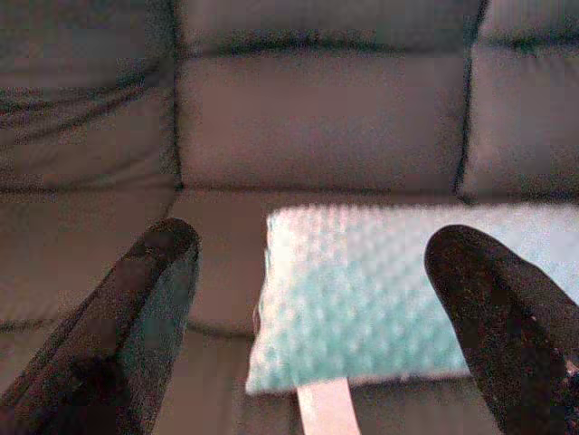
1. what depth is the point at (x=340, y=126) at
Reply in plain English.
Estimated at 63.8cm.
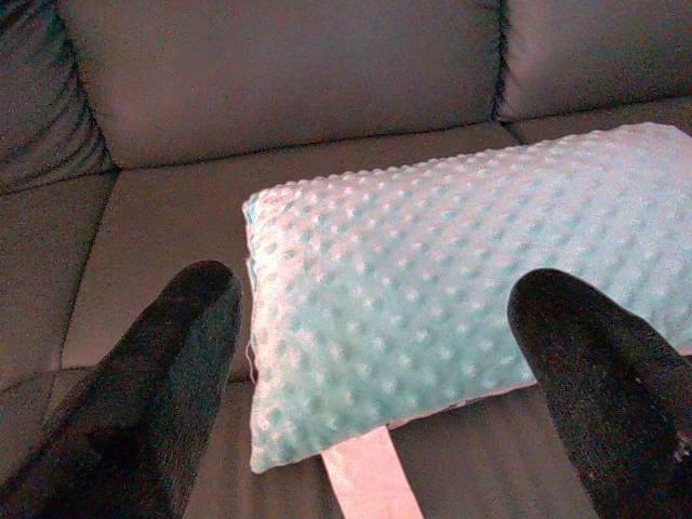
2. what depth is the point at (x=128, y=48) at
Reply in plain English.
Estimated at 51.1cm.
